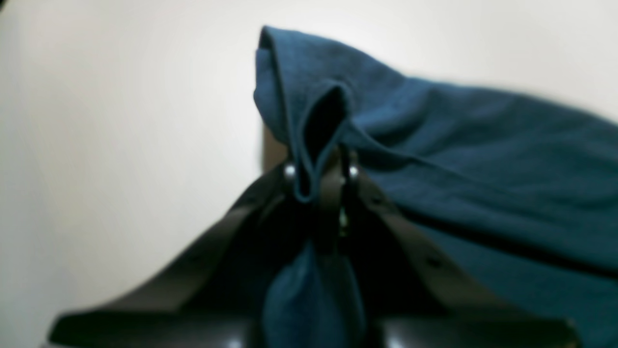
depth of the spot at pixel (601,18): 17.2 cm
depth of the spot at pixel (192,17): 18.7 cm
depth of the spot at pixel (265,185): 9.7 cm
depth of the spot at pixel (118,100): 17.3 cm
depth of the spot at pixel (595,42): 16.8 cm
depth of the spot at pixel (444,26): 17.5 cm
